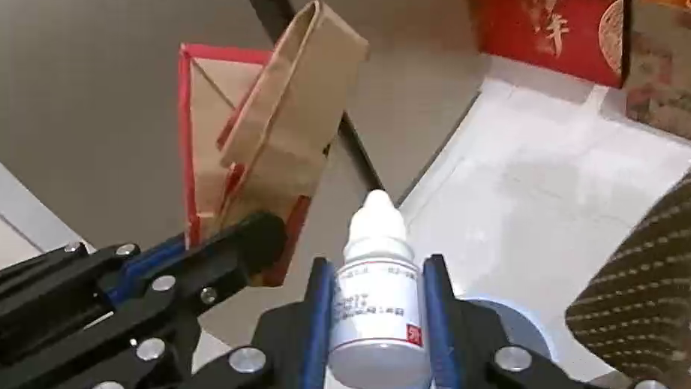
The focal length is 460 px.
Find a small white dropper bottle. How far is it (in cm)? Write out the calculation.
Location: (376, 306)
Edge pixels: (335, 294), (420, 288)
Span in pixels = √((420 − 335)² + (294 − 288)²) = 85 px
Real span ≈ 2.0 cm
Depth = focal length × real span ÷ span in pixels = 460 × 2.0 ÷ 85 = 10.8 cm
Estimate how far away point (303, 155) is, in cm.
15.4
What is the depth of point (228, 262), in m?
0.127
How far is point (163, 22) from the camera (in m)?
0.530
